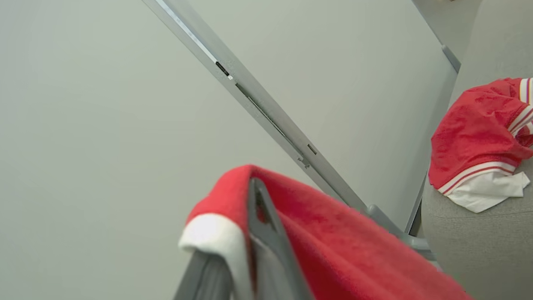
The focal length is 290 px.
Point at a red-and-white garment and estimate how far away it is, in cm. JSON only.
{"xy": [495, 122], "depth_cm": 43.7}
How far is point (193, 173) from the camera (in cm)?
64.5
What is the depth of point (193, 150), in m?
0.652
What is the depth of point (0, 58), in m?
0.487
